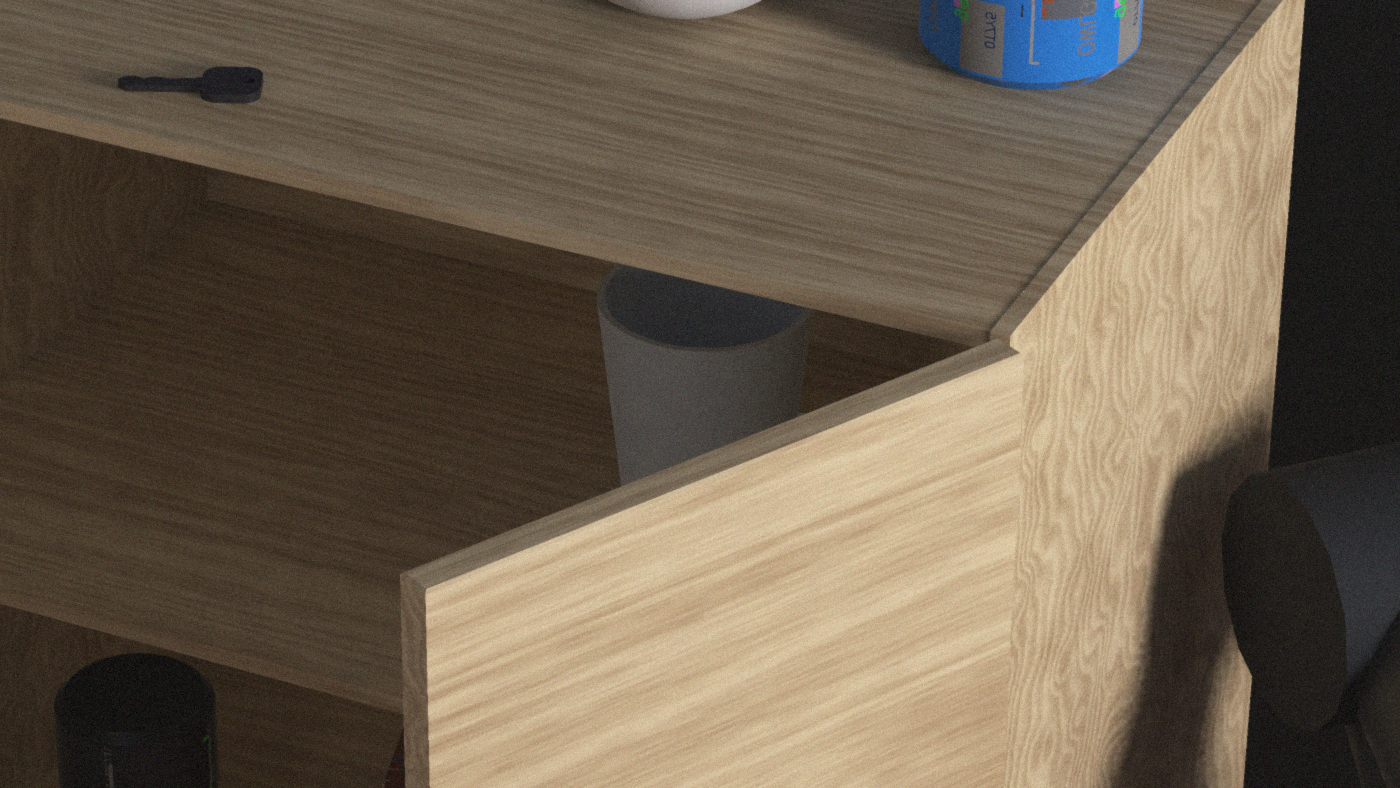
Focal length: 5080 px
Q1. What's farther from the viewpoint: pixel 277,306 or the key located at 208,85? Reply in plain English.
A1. Pixel 277,306 lies farther out.

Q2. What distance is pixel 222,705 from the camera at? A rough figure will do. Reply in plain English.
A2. Depth: 8ft.

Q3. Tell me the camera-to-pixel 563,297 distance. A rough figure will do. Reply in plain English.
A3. 7ft, roughly.

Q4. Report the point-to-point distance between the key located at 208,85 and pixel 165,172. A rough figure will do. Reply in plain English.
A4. Looks like 1ft.

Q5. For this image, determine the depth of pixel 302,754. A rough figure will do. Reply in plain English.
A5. Roughly 7ft from the viewpoint.

